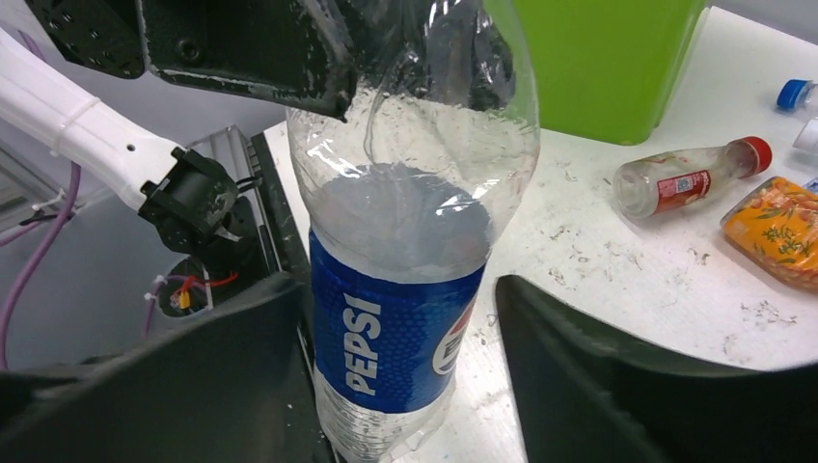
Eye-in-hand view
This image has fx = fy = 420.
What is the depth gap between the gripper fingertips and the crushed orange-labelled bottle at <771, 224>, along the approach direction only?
To be level with the crushed orange-labelled bottle at <771, 224>, the gripper must still advance 145 millimetres.

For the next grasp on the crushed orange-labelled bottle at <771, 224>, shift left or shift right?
Aligning the TCP with the crushed orange-labelled bottle at <771, 224> requires a shift to the right.

